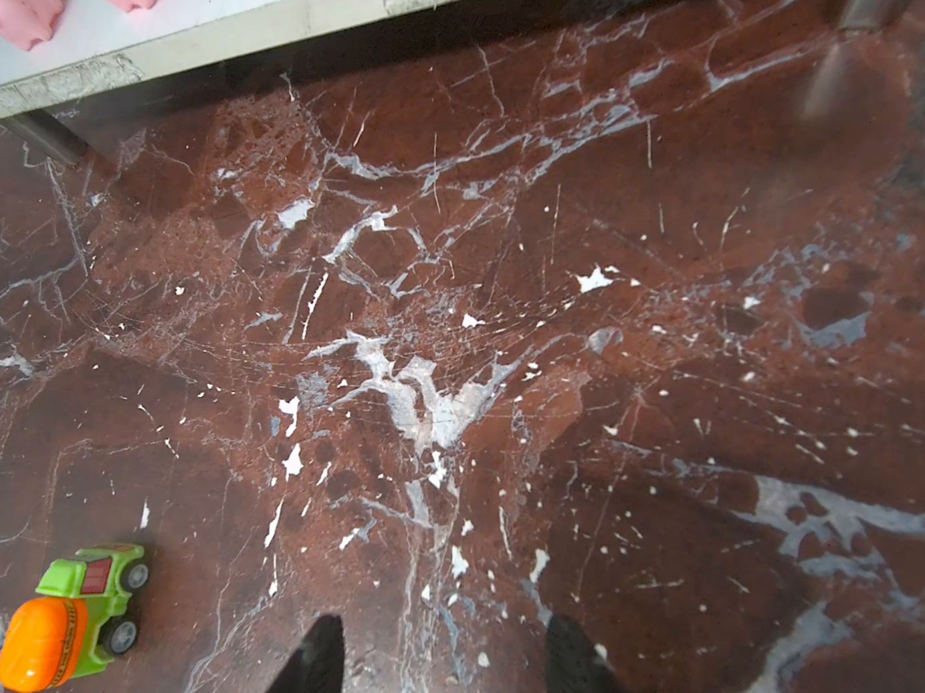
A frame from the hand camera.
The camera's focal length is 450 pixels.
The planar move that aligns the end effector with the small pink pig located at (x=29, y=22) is 21.0 cm to the left and 13.7 cm up.
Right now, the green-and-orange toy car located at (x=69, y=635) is 16.8 cm from the gripper tips.
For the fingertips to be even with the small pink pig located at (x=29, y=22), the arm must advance 23.1 cm.
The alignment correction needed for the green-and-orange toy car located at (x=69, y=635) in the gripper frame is 14.1 cm to the left and 7.5 cm down.
